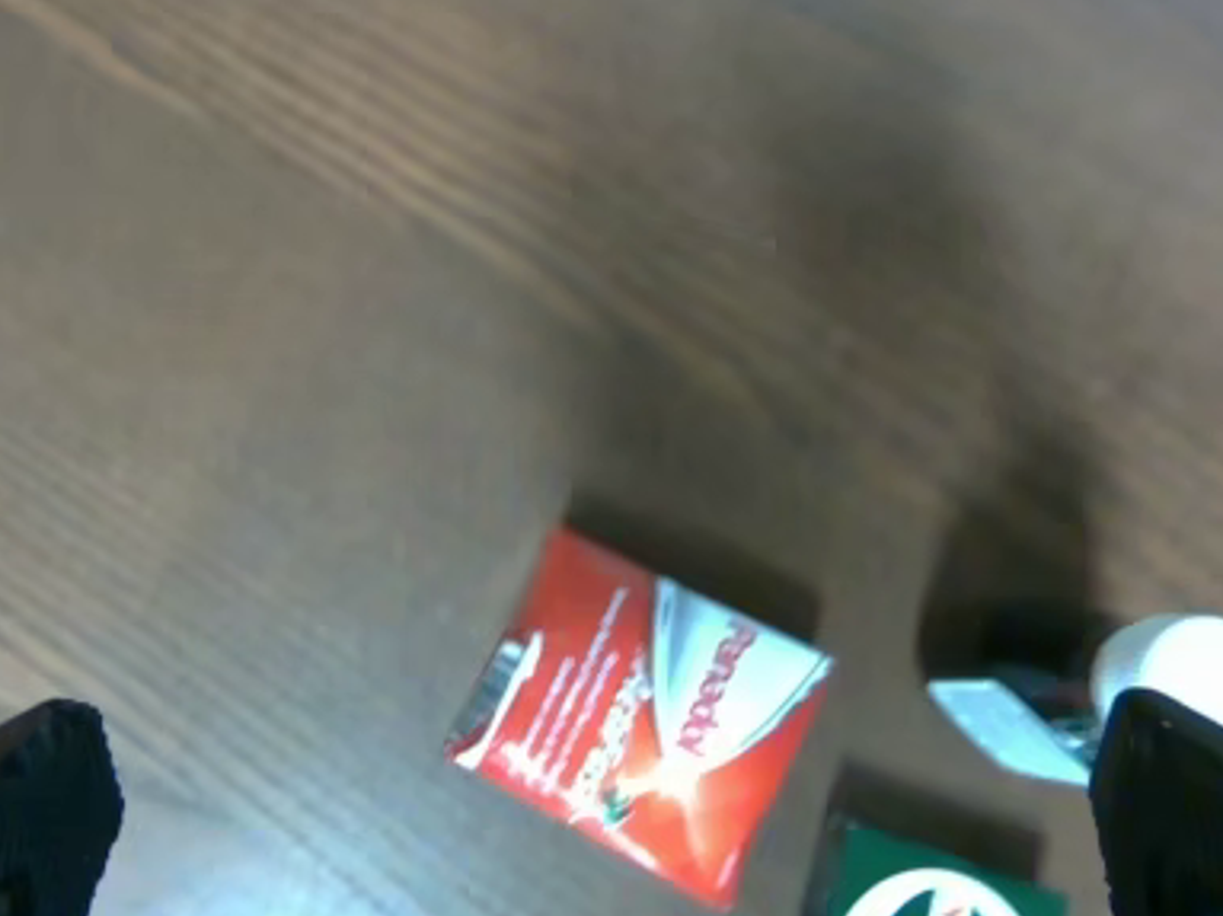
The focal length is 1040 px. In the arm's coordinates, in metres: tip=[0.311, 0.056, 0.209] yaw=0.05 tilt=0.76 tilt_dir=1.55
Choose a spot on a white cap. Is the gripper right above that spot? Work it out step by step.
White cap: pixel (1192, 655)
Where the gripper would land: (526, 721)
Offset right in the picture ≈ 0.132 m
Offset up in the picture ≈ 0.014 m
Picture right, in the arm's axes = (cos(yaw), sin(yaw)) = (cos(0.05), sin(0.05)) = (0.999, 0.050)
Picture up, in the arm's axes = (-sin(yaw), cos(yaw)) = (-0.050, 0.999)
Move = offset right * picture right + offset up * picture up = 0.132 * (0.999, 0.050) + 0.014 * (-0.050, 0.999) = (0.131, 0.021) m
New position = tip + move = (0.311, 0.056) + (0.131, 0.021) = (0.442, 0.077) m
Length of the move = sqrt(0.131^2 + 0.021^2) = 0.133 m
Lined up (within 0.02 m)? 0.133 >= 0.02, so no
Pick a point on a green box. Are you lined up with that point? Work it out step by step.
Green box: pixel (1007, 914)
Where the gripper would land: (526, 721)
Offset right in the picture ≈ 0.128 m
Offset up in the picture ≈ -0.047 m
Picture right, in the arm's axes = (cos(yaw), sin(yaw)) = (cos(0.05), sin(0.05)) = (0.999, 0.050)
Picture up, in the arm's axes = (-sin(yaw), cos(yaw)) = (-0.050, 0.999)
Move = offset right * picture right + offset up * picture up = 0.128 * (0.999, 0.050) + (-0.047) * (-0.050, 0.999) = (0.130, -0.041) m
New position = tip + move = (0.311, 0.056) + (0.130, -0.041) = (0.441, 0.015) m
Length of the move = sqrt(0.130^2 + (-0.041)^2) = 0.136 m
Lined up (within 0.02 m)? 0.136 >= 0.02, so no
